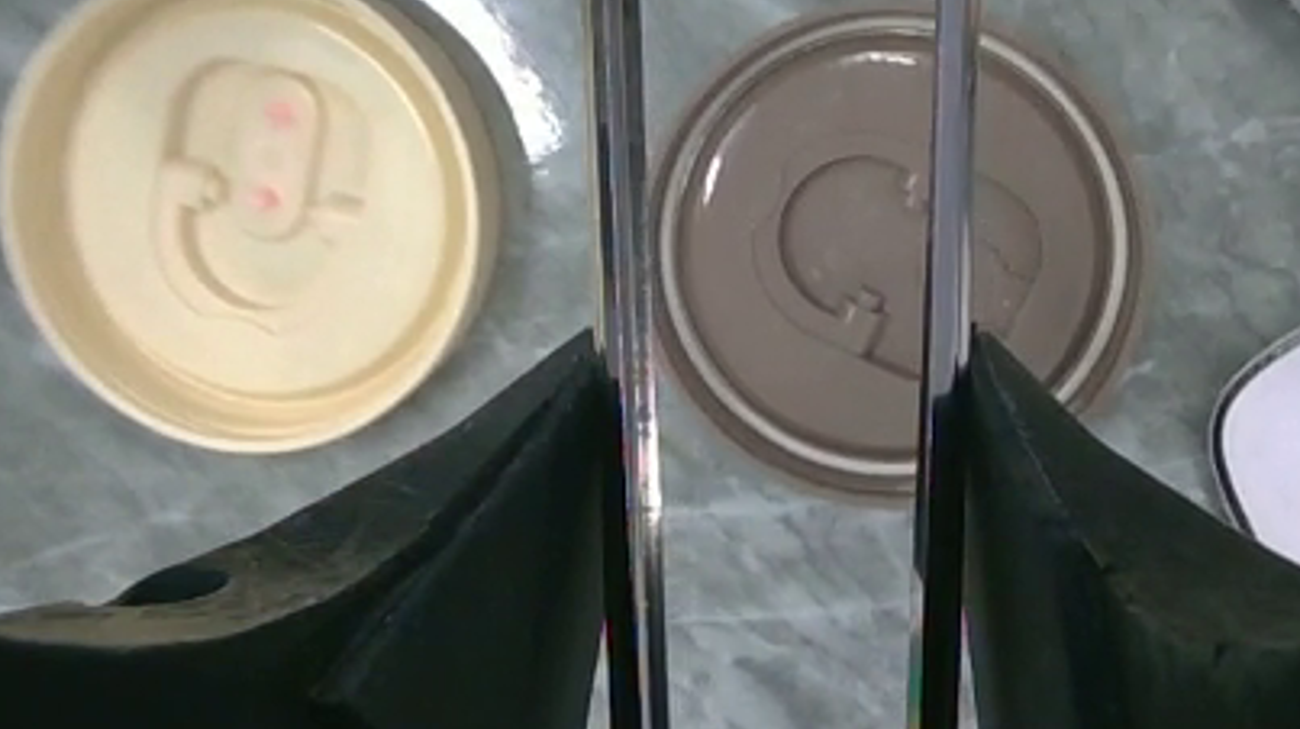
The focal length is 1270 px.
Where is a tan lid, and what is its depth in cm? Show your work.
Location: (250, 166)
Edges: (40, 48), (443, 350)
Size in the image = √((443 − 40)² + (350 − 48)²) = 504 px
Actual size ≈ 11.7 cm
Depth = focal length × actual size ÷ size in the image = 1270 × 11.7 ÷ 504 = 29.5 cm
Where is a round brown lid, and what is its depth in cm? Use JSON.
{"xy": [795, 166], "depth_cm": 29.7}
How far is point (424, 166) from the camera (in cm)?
30.0
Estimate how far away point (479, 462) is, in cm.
10.1
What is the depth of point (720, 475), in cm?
31.5
